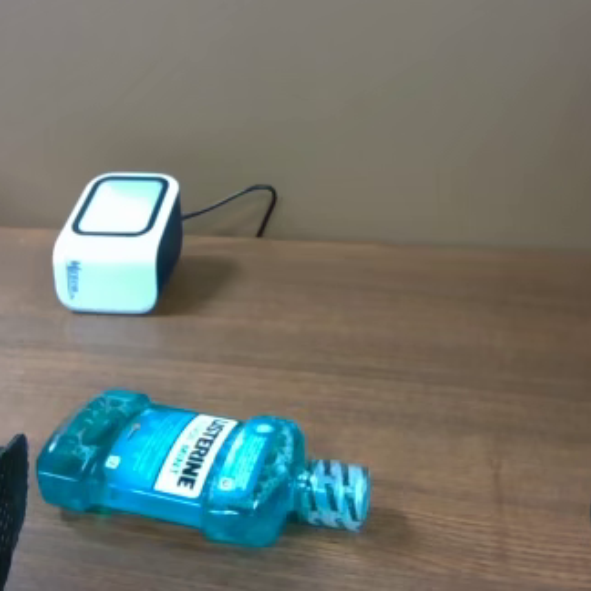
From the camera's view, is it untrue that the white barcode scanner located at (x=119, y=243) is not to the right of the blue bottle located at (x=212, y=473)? no
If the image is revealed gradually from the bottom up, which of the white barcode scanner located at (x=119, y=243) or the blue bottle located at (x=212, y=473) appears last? the white barcode scanner
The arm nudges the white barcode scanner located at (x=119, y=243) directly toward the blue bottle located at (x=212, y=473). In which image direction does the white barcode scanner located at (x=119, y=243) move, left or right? right
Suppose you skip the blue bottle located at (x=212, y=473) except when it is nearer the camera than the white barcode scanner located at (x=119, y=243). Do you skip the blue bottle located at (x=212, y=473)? no
